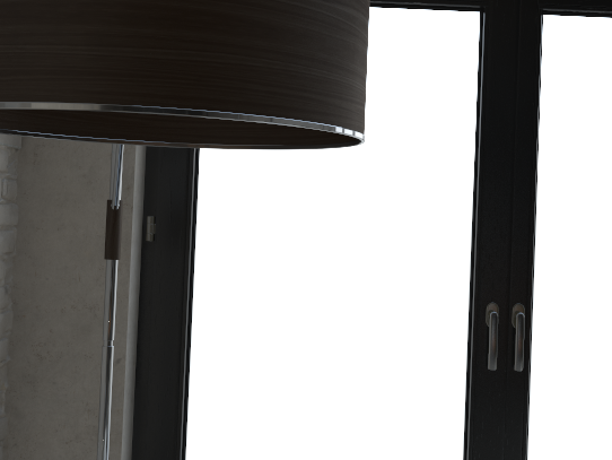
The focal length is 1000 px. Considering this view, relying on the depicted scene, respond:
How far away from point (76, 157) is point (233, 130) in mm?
1536

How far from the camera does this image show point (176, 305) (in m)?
3.13

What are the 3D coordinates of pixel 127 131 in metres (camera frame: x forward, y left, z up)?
(1.58, 0.28, 0.15)

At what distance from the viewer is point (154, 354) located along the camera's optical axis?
3136 millimetres

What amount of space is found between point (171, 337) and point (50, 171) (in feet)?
2.04

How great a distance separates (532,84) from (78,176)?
1.41m

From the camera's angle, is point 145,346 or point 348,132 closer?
point 348,132

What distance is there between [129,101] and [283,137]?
52 centimetres

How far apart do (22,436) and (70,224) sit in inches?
25.1

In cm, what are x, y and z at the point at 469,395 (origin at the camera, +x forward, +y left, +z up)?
(311, -51, -51)

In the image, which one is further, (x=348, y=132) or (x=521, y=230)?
(x=521, y=230)

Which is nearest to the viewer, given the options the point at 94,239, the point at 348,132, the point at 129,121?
the point at 348,132

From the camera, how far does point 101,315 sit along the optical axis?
9.87ft

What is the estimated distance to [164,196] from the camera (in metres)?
3.13

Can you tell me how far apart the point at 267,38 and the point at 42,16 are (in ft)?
0.77

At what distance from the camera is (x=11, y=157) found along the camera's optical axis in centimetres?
297

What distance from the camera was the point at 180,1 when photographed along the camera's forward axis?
1.05 metres

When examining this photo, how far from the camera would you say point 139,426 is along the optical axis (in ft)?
10.3

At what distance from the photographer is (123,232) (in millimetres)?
3003

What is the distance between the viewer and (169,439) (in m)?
3.14

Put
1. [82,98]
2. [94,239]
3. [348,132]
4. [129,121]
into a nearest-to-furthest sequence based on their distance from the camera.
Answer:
[82,98]
[348,132]
[129,121]
[94,239]

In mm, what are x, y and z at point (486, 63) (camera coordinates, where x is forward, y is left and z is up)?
(3078, -563, 519)

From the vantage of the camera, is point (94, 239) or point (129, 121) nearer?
point (129, 121)
